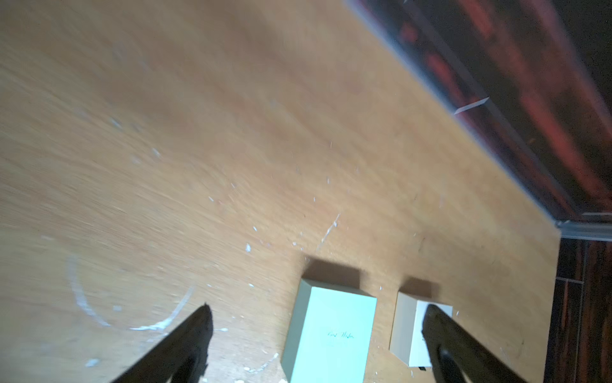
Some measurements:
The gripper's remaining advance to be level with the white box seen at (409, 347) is 4.2 inches.
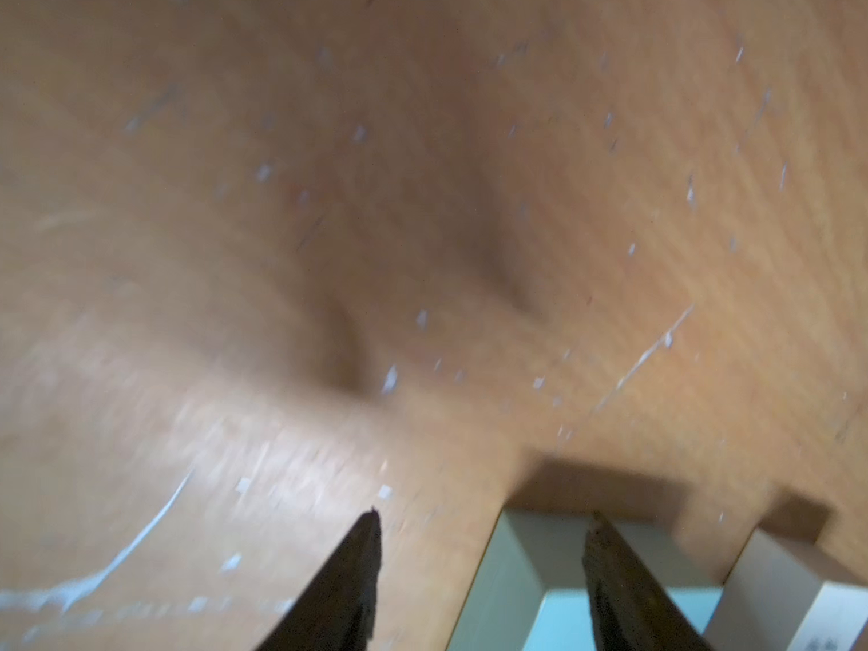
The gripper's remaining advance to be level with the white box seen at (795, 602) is 2.0 inches.
